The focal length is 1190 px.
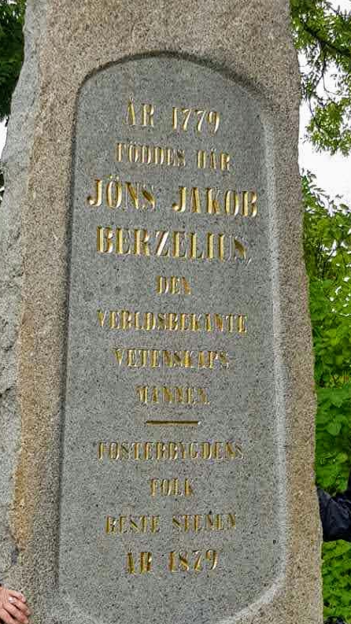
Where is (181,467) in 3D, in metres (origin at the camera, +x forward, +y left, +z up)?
(4.15, -0.02, -0.55)

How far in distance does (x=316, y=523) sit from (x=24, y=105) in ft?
5.97

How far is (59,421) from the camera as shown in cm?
391

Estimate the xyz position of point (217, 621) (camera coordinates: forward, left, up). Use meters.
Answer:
(4.14, -0.15, -1.10)

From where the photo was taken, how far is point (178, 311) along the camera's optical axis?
4189 millimetres

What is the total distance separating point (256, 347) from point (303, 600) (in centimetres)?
94

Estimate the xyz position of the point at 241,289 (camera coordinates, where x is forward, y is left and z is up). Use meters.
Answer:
(4.34, -0.24, 0.08)

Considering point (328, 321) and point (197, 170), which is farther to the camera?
point (328, 321)

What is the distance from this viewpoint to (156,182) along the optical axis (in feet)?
13.8

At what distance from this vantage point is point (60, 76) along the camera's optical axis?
399cm

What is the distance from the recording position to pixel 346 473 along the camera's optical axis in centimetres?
600

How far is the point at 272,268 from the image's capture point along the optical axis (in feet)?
14.5

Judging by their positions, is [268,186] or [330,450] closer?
[268,186]

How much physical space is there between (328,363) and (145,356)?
2438 mm

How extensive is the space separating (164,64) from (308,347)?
1.14 meters

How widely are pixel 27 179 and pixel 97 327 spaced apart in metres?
0.54

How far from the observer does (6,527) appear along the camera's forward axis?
3788mm

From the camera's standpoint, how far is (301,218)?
4.55 meters

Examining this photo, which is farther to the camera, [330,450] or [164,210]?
[330,450]

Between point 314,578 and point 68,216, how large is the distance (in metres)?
1.60

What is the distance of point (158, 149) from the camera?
13.9 ft
